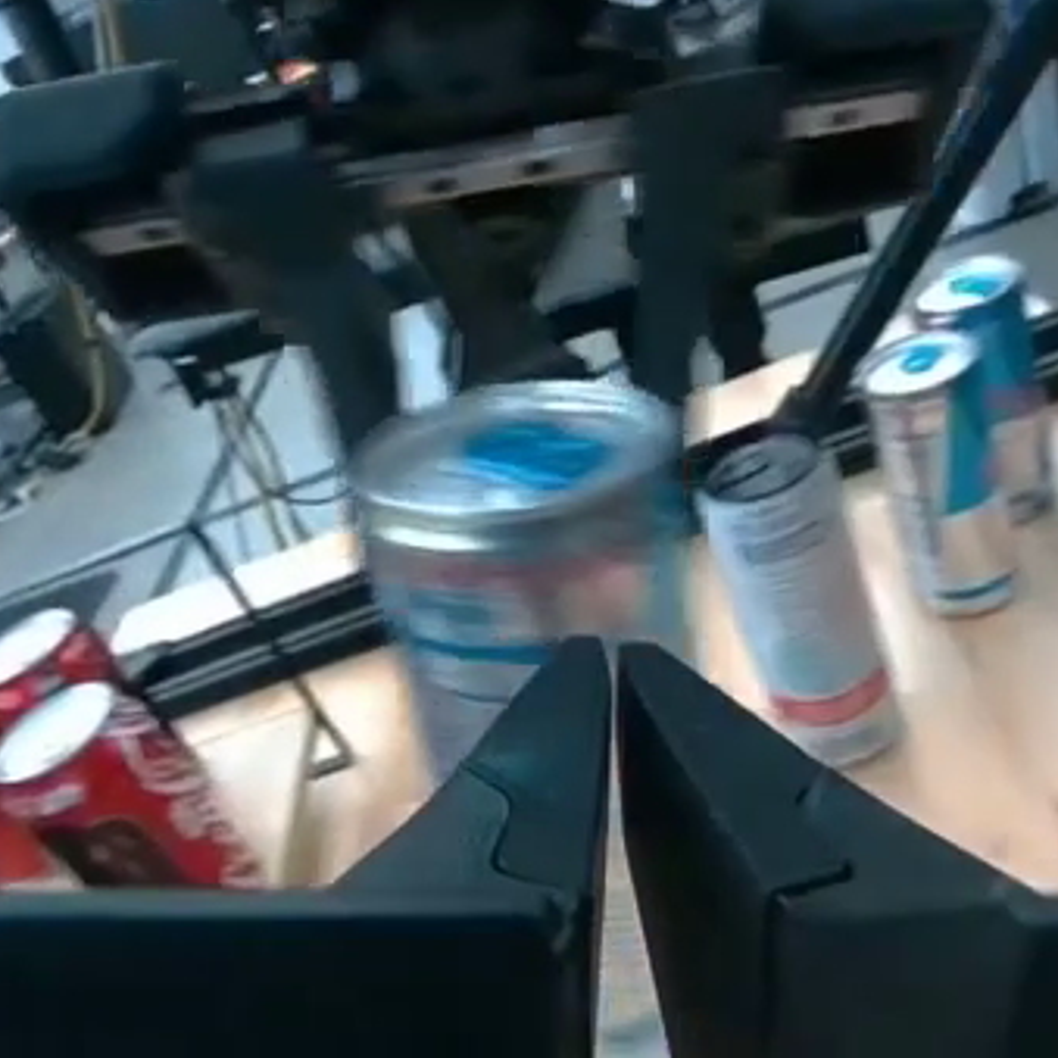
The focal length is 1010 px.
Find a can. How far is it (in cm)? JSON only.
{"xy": [525, 544], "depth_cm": 14.8}
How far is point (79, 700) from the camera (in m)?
0.43
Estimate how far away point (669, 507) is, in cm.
16.0
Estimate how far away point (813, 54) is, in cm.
17.3
